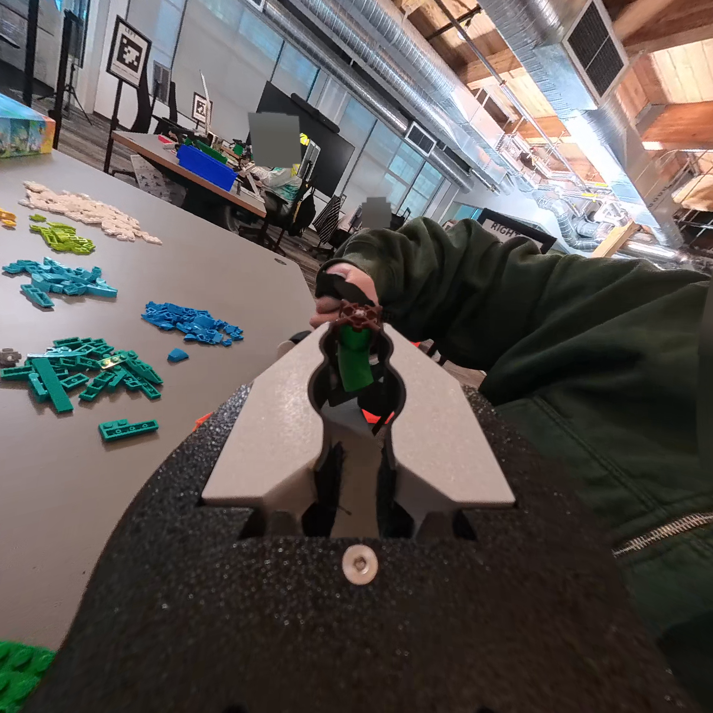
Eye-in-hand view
Give the range difference of the point at (x=706, y=225) relative to the point at (x=166, y=334). Answer in a sentence.
From the viewpoint, the point at (x=706, y=225) is farther than the point at (x=166, y=334) by approximately 3.40 metres.
Measure how far the point at (x=451, y=494) and the point at (x=464, y=109) are from each other. Answer in a sentence.
The Euclidean distance from the point at (x=451, y=494) to the point at (x=464, y=109) measures 5.87 metres.
Looking at this photo, what's the depth of the point at (x=464, y=109)? Answer in a sentence.
From the viewpoint of this photo, the point at (x=464, y=109) is 4.39 metres away.
From the viewpoint of this shot, is the point at (x=472, y=378) under 6.6 metres away? Yes or no?
yes
Which sits closer to the camera, the point at (x=451, y=494) or the point at (x=332, y=398), in this frame? Answer in a sentence.
The point at (x=451, y=494) and the point at (x=332, y=398) differ in depth, and the closer of them is the point at (x=451, y=494).
Could you estimate how far the point at (x=570, y=171) is from the camera? Answer in a sentence.
The point at (x=570, y=171) lies at roughly 4.24 metres from the camera.
